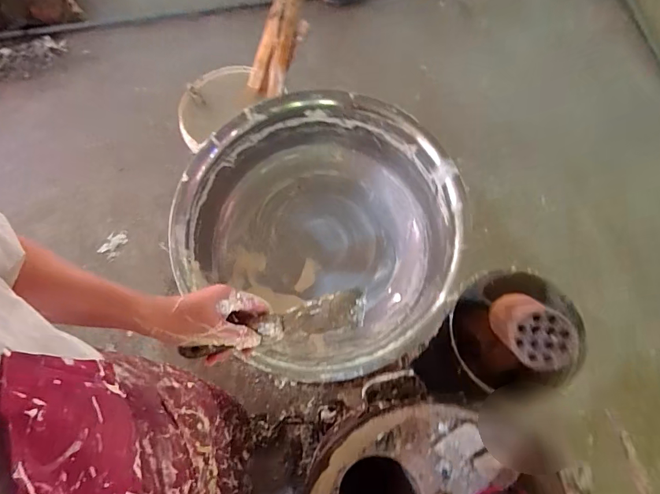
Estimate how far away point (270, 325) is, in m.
0.48
